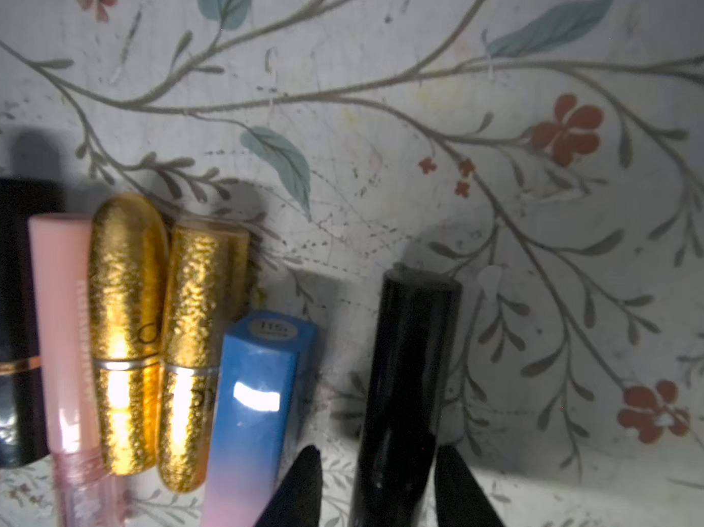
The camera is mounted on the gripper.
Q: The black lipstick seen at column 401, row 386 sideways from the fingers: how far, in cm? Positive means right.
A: +0.4
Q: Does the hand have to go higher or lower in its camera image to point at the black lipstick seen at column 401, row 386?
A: up
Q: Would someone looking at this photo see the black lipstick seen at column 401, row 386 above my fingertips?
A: yes
